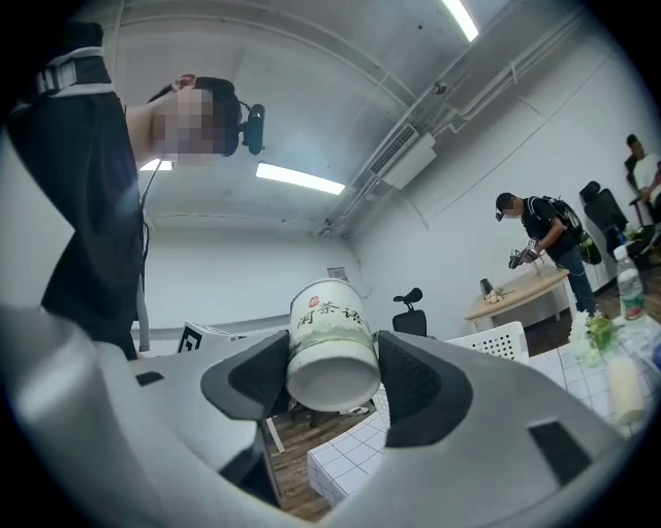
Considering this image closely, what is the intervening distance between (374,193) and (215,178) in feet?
9.168

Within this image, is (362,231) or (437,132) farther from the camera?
(362,231)

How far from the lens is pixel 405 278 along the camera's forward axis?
8.800ft

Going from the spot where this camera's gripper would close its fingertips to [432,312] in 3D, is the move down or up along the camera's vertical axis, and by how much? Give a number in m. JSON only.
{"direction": "down", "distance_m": 0.844}

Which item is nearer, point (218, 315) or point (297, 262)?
point (218, 315)

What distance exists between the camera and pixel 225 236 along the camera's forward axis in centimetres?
235.4

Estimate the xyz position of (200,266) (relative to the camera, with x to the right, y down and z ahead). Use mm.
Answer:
(-2043, 115, 1940)

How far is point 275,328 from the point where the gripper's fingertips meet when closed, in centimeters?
251.2

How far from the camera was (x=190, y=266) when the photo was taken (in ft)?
6.067

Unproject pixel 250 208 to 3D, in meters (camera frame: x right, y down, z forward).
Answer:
(-1.505, -0.902, 2.507)

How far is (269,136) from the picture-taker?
5.362 feet

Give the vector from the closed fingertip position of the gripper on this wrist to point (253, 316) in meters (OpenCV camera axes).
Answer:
(-1.191, 0.791, 1.959)

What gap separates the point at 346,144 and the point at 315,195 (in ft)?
3.381

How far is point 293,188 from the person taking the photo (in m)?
2.445

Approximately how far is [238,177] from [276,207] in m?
0.862

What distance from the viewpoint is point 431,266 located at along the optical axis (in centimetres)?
228.0

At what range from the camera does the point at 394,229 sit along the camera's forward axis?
2842 mm

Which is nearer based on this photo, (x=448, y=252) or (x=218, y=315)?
(x=218, y=315)

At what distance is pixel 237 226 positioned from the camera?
2513mm

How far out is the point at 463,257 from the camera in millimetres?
1869

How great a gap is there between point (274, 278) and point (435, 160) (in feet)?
11.076

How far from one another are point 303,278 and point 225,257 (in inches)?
54.50

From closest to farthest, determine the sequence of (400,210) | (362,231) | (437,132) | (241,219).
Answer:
(437,132) → (241,219) → (400,210) → (362,231)

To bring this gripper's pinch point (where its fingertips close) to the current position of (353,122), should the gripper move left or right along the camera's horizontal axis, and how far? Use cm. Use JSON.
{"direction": "right", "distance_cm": 24.1}

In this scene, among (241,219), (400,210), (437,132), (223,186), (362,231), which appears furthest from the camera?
(362,231)

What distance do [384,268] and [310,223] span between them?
177.9 cm

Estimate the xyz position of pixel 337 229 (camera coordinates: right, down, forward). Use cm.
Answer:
(6.0, -69.6, 358.3)
